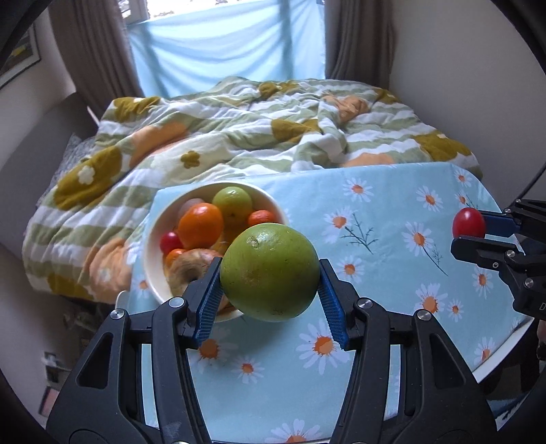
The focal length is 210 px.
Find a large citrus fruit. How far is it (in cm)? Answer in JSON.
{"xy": [270, 272], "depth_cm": 10.6}
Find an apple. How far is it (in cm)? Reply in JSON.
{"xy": [189, 268], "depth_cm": 20.2}
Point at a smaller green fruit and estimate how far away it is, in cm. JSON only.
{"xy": [233, 202], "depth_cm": 28.0}
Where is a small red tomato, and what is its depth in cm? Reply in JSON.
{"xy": [170, 241], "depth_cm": 27.6}
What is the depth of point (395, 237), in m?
0.286
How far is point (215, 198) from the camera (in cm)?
28.9
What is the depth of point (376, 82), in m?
1.231
